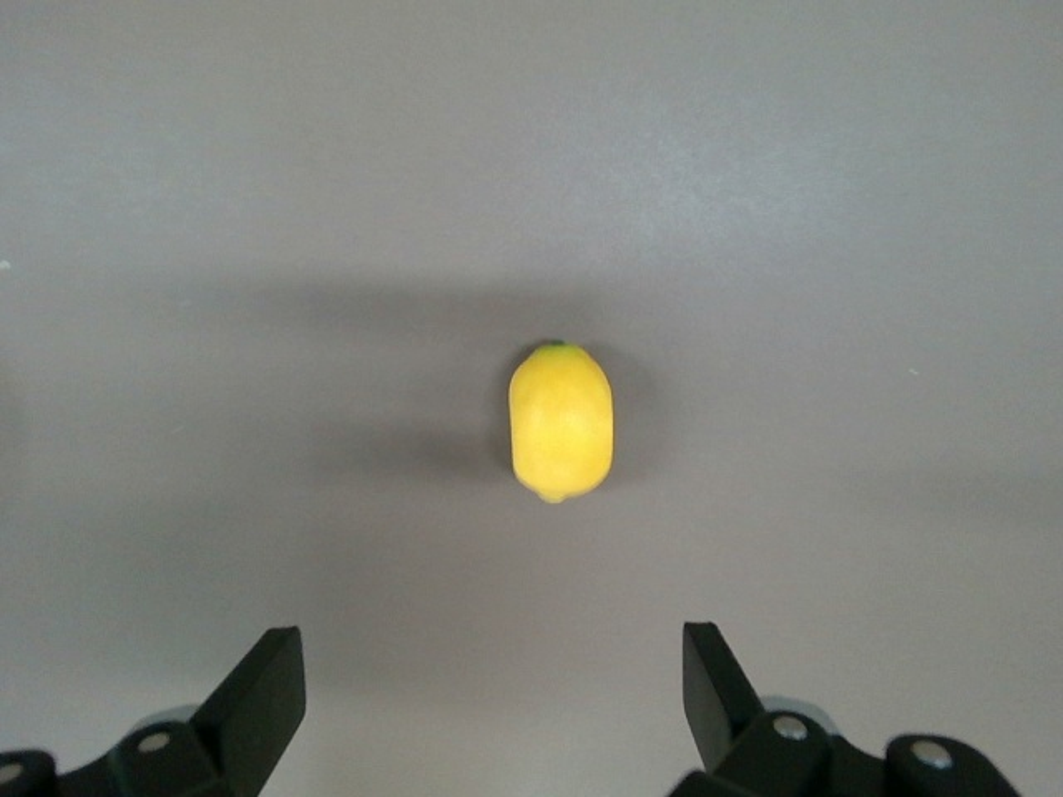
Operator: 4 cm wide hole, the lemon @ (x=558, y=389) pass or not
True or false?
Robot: false
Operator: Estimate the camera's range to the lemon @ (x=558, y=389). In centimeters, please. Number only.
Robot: 33.8
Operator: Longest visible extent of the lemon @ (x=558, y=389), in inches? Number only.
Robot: 3.4
